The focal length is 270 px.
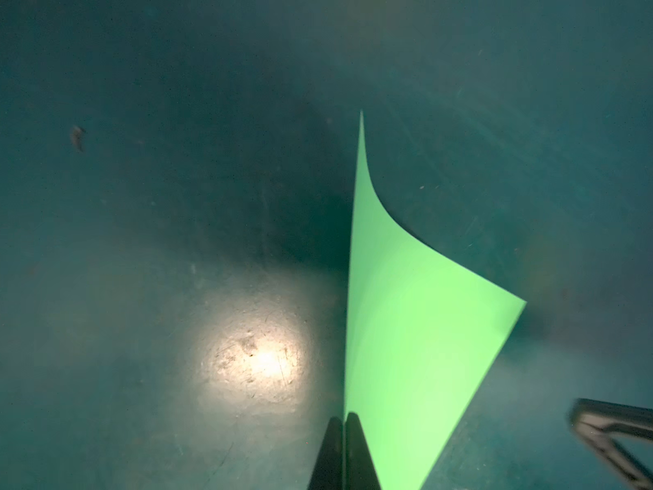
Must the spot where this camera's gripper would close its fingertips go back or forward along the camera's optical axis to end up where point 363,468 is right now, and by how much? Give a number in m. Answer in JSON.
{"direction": "back", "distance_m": 0.027}

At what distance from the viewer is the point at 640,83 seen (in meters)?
0.159

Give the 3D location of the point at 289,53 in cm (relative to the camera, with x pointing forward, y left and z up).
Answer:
(13.8, 1.7, 8.7)

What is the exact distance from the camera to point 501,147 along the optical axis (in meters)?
0.158

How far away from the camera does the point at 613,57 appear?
0.506ft

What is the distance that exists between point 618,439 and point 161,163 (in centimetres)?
26.6

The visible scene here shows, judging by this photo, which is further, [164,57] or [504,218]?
[504,218]

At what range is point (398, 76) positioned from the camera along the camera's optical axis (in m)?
0.145

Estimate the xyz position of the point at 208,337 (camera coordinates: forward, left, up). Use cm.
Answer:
(16.2, 6.7, -5.0)

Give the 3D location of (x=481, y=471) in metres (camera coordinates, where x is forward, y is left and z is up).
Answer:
(0.206, -0.125, -0.169)

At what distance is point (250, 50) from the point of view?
0.448 ft

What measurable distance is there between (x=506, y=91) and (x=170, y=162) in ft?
0.606

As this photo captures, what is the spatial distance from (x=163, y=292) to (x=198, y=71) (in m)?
0.106

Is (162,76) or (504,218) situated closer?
(162,76)

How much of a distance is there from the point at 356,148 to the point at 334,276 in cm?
6.9

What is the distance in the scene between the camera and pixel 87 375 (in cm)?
15.9

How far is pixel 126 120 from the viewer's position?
137mm

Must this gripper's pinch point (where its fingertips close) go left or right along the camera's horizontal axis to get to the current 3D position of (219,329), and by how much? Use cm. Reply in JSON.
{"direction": "left", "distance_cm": 6.7}

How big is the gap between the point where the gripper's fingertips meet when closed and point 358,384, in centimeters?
9.2

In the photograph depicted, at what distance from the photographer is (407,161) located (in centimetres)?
15.4

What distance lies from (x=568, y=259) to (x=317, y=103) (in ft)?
0.624

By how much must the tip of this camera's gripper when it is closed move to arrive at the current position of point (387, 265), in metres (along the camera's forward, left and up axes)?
(0.072, -0.032, 0.042)

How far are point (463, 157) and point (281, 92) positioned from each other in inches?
4.16

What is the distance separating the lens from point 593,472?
0.221 m

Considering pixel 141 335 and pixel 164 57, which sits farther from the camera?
pixel 141 335
